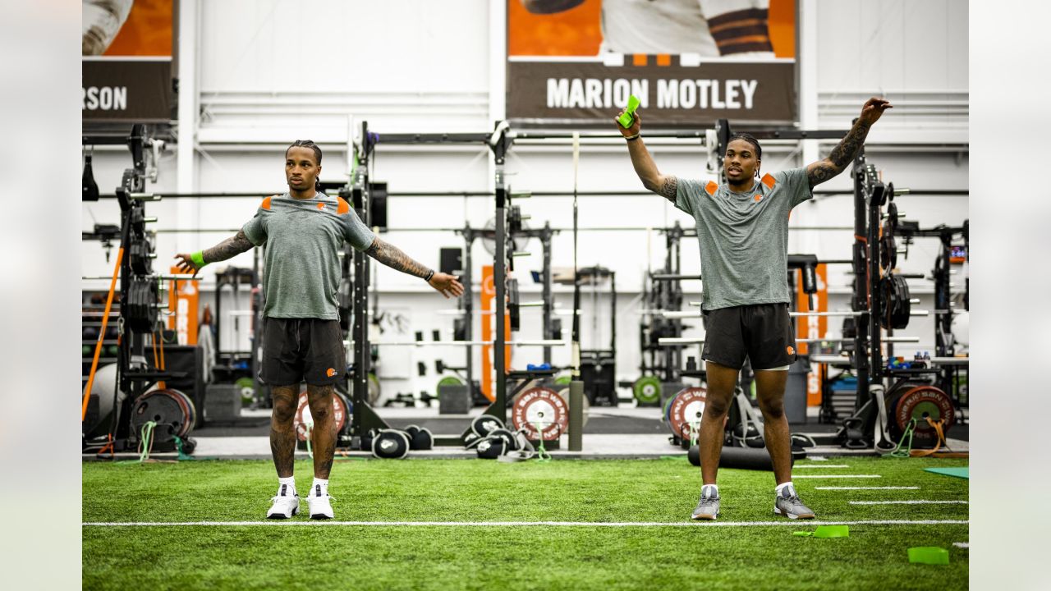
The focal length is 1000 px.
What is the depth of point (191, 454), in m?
6.02
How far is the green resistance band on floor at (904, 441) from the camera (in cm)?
600.4
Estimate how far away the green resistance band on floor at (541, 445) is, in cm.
597.3
